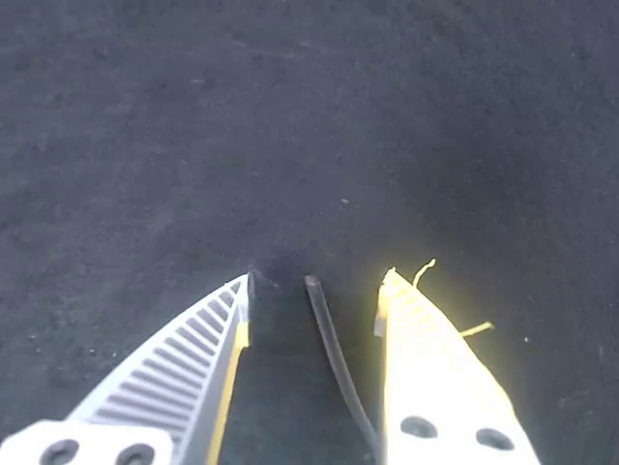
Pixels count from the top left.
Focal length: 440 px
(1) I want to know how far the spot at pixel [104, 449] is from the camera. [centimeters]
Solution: Roughly 6.7 centimeters.
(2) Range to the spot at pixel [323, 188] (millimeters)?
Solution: I'd say 131 millimeters.
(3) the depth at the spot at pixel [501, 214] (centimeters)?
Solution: Roughly 14.1 centimeters.
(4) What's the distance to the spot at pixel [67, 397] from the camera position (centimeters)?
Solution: Somewhere near 12.7 centimeters.
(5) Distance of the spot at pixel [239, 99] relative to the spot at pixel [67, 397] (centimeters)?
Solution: Estimated: 9.8 centimeters.
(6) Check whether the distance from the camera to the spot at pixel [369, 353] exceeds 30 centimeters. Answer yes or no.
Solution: No
